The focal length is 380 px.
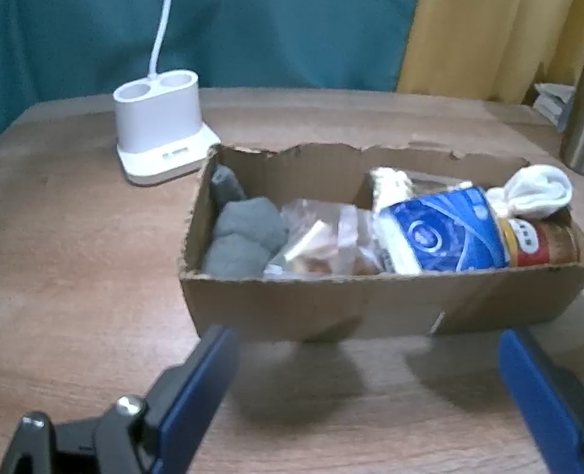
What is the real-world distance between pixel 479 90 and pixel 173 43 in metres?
0.473

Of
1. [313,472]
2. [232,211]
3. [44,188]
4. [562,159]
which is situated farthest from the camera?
[562,159]

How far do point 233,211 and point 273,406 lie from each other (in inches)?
4.94

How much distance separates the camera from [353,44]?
0.472m

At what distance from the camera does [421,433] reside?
180mm

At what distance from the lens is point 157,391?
3.27 inches

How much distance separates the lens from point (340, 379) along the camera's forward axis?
207 millimetres

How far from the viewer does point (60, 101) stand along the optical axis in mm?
494

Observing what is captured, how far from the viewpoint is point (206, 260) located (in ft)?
0.712

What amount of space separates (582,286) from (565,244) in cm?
3.3

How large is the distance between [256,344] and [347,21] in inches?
16.85

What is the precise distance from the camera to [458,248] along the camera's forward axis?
197 millimetres

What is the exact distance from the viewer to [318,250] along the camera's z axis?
8.26 inches

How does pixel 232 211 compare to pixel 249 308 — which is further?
pixel 232 211

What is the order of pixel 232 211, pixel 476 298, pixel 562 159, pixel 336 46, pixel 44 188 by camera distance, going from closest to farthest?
pixel 476 298, pixel 232 211, pixel 44 188, pixel 562 159, pixel 336 46

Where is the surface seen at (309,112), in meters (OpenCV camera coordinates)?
(0.019, -0.159, 0.464)

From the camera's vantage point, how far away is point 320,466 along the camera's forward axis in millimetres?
170

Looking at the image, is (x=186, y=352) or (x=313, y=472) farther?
(x=186, y=352)

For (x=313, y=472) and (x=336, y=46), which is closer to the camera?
(x=313, y=472)

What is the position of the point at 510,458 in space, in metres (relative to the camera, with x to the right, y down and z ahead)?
(0.117, 0.129, 0.160)

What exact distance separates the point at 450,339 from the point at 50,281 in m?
0.301

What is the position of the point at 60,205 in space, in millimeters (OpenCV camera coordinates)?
(-230, -29, 318)

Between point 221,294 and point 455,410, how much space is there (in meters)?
0.147
